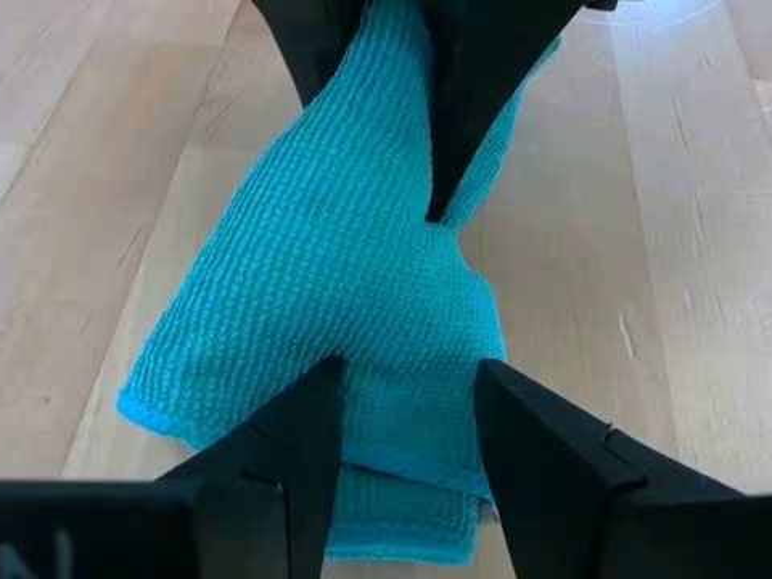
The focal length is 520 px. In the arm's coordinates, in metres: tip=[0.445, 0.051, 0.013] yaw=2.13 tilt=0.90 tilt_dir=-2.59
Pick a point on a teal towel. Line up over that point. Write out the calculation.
Teal towel: pixel (327, 275)
Where the gripper would land: (412, 385)
Error right in the picture ≈ -0.018 m
Error up in the picture ≈ 0.017 m
Picture right, in the arm's axes = (cos(yaw), sin(yaw)) = (cos(2.13), sin(2.13)) = (-0.531, 0.848)
Picture up, in the arm's axes = (-sin(yaw), cos(yaw)) = (-0.848, -0.531)
Move = error right · picture right + error up · picture up = -0.018 · (-0.531, 0.848) + 0.017 · (-0.848, -0.531) = (-0.005, -0.024) m
New position = tip + move = (0.445, 0.051) + (-0.005, -0.024) = (0.440, 0.027) m
Distance to move = √((-0.005)² + (-0.024)²) = 0.025 m
Lined up before moving (within 0.02 m)? 0.025 ≥ 0.02, so no
